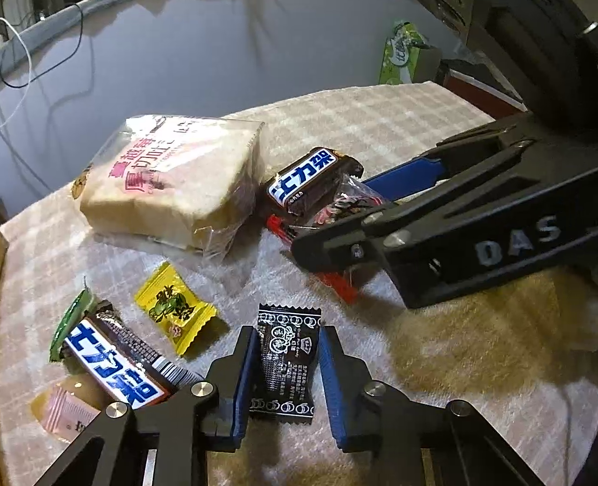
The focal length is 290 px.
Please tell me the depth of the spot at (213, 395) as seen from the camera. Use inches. 2.8 inches
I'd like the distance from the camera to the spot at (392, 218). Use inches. 2.9 inches
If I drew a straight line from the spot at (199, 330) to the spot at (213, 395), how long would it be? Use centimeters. 4.6 centimeters
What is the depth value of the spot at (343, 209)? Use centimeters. 13.6 centimeters
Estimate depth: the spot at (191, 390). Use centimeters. 7.4 centimeters
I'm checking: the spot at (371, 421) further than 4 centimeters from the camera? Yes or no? yes
